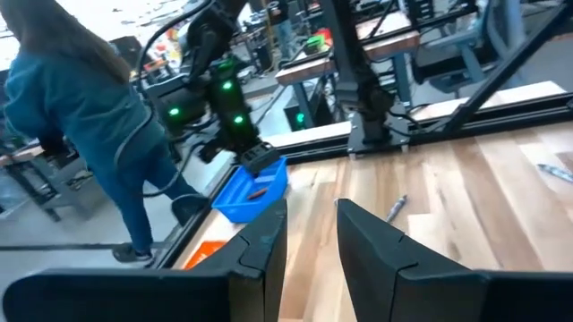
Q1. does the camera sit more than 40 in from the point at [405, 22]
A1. Yep

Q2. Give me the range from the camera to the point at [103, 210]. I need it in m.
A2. Roughly 3.119 m

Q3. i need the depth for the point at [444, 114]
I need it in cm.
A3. Roughly 64.6 cm

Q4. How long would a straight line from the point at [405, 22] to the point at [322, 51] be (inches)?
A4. Roughly 20.0 in

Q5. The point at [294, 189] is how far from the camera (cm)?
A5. Roughly 61.4 cm

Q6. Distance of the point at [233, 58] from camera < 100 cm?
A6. Yep

